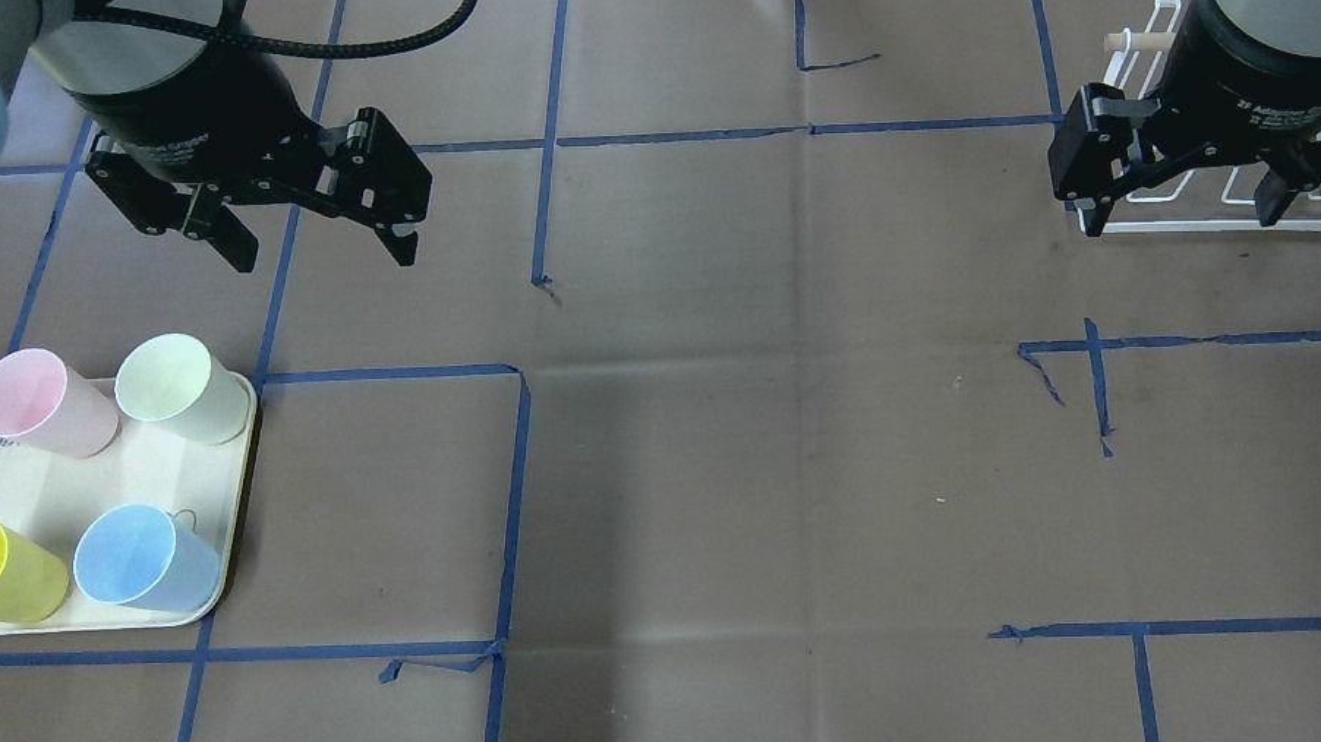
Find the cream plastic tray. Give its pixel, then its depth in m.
(138, 533), 0.802 m
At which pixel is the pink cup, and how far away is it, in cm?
(27, 394), 86.4 cm
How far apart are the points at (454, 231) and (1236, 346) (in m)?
0.706
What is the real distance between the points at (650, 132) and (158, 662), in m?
0.615
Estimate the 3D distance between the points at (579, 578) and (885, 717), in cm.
26.1
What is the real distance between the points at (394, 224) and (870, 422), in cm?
44.1
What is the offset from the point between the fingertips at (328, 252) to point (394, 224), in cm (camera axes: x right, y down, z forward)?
5.0, -1.0, -3.6
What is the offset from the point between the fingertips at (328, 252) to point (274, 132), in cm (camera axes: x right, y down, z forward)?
2.7, -4.0, -11.5
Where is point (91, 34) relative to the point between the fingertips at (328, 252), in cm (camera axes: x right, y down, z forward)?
0.1, -5.7, -19.7
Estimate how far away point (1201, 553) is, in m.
0.797
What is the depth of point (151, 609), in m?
0.801
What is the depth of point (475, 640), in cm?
79.7
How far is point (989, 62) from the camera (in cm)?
100.4
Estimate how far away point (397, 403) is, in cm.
89.1
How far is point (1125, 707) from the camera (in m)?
0.752
